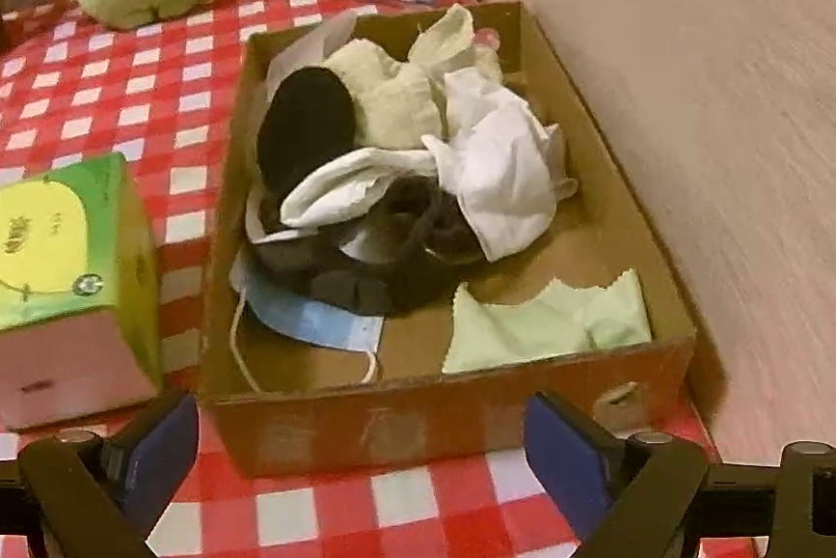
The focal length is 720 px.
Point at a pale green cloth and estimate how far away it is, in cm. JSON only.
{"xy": [556, 324], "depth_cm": 35.1}
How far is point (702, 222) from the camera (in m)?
0.312
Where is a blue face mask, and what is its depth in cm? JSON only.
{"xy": [314, 324], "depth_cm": 39.2}
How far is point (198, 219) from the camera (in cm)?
48.3
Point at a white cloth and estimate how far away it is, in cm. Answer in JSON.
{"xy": [499, 181], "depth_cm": 39.7}
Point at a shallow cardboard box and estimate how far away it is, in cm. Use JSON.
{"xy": [441, 420], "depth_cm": 30.4}
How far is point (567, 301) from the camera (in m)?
0.377
